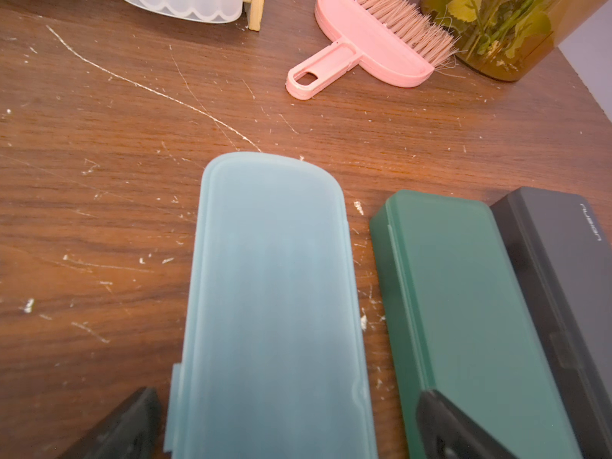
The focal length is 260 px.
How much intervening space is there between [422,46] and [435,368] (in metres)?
0.283

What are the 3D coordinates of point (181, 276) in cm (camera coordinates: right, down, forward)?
(-5.9, 2.1, 11.6)

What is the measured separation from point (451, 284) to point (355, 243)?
53 mm

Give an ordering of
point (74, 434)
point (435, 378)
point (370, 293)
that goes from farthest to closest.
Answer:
1. point (370, 293)
2. point (435, 378)
3. point (74, 434)

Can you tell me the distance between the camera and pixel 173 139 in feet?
0.476

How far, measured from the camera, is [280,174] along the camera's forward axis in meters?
0.143

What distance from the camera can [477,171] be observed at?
0.233 meters

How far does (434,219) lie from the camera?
15.4 cm

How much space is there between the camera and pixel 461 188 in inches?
8.48

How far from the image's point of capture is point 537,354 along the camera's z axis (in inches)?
5.48

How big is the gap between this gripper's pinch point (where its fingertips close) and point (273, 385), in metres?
0.009

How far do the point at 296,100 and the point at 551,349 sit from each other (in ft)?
0.724

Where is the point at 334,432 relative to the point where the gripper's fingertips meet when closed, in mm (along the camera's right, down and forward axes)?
(17, 19, 5)

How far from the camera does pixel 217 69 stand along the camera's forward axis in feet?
0.587

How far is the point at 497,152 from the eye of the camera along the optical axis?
0.258 meters

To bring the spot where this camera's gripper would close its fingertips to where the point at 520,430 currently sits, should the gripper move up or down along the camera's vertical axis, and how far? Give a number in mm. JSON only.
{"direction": "down", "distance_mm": 29}

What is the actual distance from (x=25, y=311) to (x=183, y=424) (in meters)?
0.074

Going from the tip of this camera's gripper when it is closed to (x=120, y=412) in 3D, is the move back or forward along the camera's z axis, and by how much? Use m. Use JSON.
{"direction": "back", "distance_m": 0.020}

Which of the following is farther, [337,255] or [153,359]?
[337,255]

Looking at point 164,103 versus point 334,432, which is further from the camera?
point 164,103

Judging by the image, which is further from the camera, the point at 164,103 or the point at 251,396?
the point at 164,103

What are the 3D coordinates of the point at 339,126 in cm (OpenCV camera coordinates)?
(2.4, -7.0, 19.6)

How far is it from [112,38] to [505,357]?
28.2 centimetres

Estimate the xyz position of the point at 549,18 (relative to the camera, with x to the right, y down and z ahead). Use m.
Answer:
(0.230, -0.188, 0.274)

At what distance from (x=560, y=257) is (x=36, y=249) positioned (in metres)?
0.286

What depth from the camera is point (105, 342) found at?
0.094m

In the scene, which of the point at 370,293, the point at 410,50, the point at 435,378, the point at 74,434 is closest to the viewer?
the point at 74,434
